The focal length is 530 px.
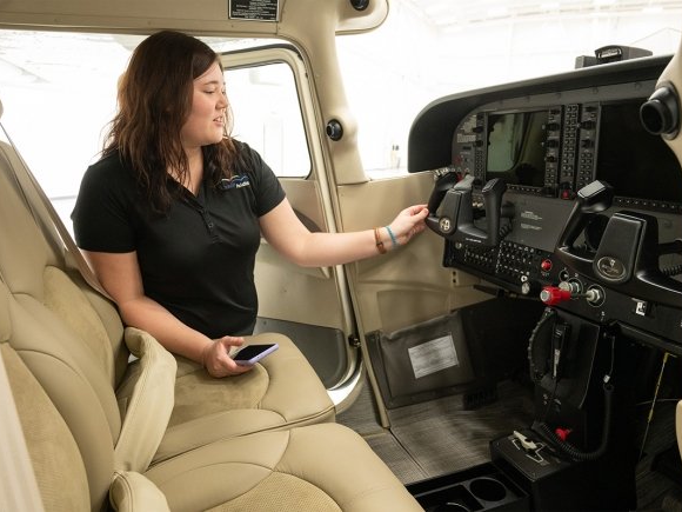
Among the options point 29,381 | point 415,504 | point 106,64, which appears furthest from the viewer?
point 106,64

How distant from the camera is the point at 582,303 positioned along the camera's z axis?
4.98 ft

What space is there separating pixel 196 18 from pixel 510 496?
1.72 metres

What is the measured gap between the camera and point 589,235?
57.4 inches

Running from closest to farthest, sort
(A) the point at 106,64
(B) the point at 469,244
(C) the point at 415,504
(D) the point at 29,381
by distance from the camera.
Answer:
(D) the point at 29,381, (C) the point at 415,504, (B) the point at 469,244, (A) the point at 106,64

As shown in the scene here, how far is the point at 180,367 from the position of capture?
1539 mm

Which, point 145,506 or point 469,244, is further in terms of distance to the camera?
point 469,244

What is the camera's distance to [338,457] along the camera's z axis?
1.21 m

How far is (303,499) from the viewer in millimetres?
1089

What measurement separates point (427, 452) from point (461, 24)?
203cm

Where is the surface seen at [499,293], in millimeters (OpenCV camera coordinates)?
(639, 152, 2143)

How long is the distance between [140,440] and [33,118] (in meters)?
1.81

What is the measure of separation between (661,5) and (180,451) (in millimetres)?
2347

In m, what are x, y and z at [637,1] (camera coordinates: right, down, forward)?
(1.20, -1.03, 2.14)

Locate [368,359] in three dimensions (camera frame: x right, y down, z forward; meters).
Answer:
(0.11, 0.42, 2.15)

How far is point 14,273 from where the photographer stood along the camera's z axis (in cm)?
105

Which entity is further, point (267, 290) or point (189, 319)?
point (267, 290)

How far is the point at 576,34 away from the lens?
2348 millimetres

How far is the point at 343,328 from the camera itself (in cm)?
217

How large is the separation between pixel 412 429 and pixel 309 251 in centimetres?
85

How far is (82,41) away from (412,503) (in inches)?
69.5

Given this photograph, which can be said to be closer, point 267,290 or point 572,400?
point 572,400

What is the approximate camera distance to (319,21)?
1.78m
